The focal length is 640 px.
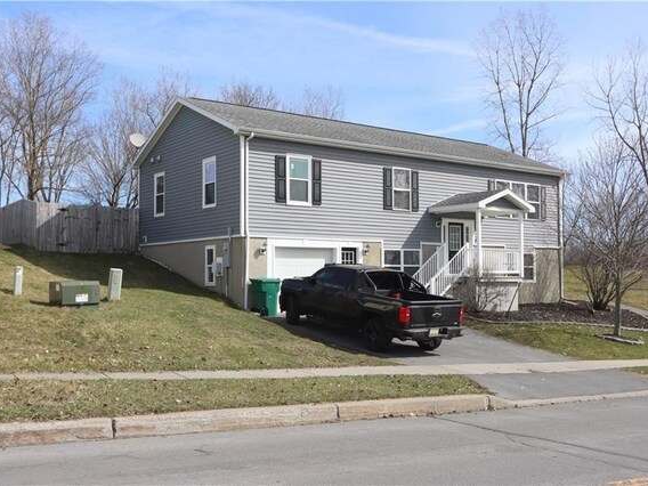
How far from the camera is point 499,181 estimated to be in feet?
86.9

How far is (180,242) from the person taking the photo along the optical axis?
23465 millimetres

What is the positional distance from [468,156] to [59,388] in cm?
1990

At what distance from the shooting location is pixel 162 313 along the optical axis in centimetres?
1513

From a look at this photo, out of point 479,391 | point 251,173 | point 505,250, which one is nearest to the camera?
point 479,391

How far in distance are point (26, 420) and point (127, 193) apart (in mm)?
34995

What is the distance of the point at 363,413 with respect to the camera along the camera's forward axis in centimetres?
908

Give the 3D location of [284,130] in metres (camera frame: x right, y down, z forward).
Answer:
(-1.27, -3.63, 20.83)

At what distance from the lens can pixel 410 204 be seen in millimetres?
23631

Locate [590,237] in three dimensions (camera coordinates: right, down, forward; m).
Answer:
(8.65, -0.17, 20.68)

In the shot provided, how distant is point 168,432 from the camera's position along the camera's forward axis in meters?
7.60

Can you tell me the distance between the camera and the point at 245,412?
826 centimetres

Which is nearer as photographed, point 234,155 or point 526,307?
point 234,155

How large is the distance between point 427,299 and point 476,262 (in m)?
7.24

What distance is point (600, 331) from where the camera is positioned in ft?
67.5

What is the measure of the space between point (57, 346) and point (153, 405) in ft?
13.1

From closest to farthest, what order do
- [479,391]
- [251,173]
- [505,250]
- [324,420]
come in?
[324,420]
[479,391]
[251,173]
[505,250]

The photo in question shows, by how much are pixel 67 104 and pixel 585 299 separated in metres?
29.2

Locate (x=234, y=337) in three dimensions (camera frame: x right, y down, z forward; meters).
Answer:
(-1.98, 2.08, 14.31)

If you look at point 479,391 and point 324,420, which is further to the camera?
point 479,391

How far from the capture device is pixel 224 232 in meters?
20.7

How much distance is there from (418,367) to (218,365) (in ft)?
13.7

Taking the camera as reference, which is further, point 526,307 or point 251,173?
point 526,307
